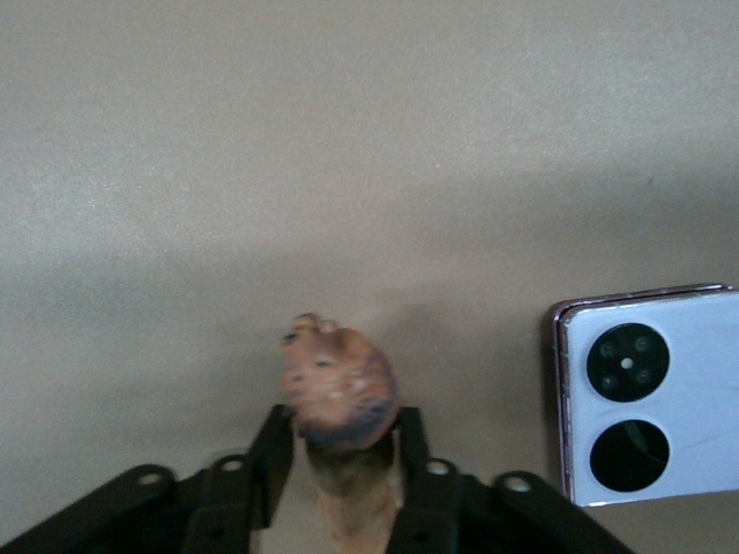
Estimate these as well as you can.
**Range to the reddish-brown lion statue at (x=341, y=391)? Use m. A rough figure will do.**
0.12 meters

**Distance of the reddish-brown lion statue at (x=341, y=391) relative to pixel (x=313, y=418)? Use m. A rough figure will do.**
0.01 meters

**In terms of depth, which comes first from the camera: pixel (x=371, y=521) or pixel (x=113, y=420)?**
Pixel (x=371, y=521)

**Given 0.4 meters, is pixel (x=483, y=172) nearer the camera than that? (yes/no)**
Yes

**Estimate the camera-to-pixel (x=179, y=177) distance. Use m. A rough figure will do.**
0.18 meters

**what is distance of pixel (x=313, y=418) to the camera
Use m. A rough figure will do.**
0.12 meters

